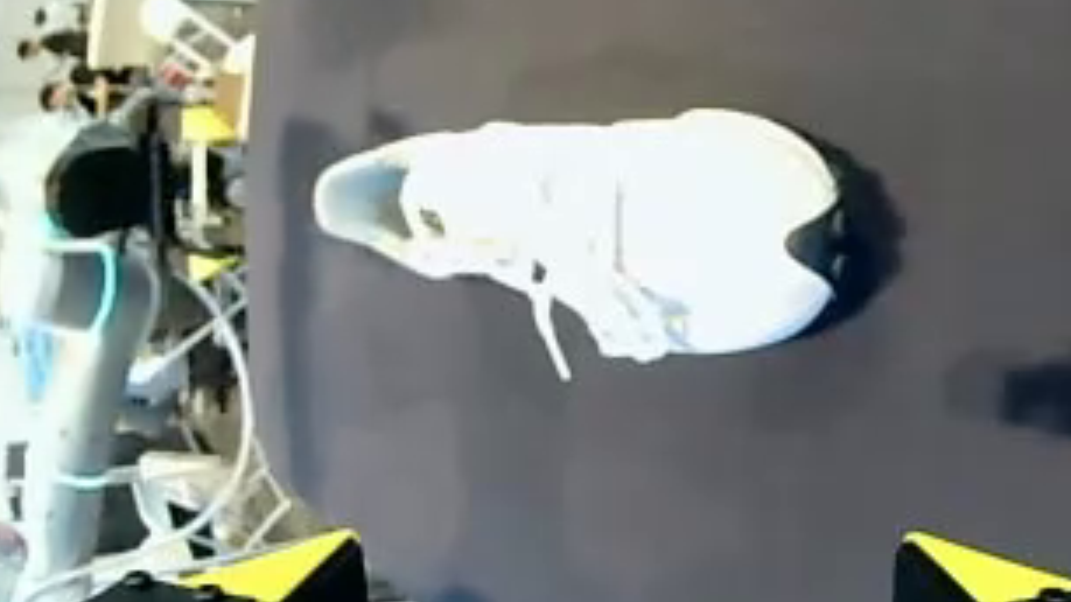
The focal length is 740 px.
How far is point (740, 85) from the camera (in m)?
0.33
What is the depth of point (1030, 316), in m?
0.24
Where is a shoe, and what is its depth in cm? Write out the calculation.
Position in the image: (603, 225)
Edges: (582, 124), (597, 348)
Size in the image = √((597 - 582)² + (348 - 124)²) = 225 px
Physical size ≈ 9.3 cm
Distance from the camera = focal length · physical size / size in the image = 740 · 9.3 / 225 = 30.6 cm
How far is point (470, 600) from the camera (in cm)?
53.6
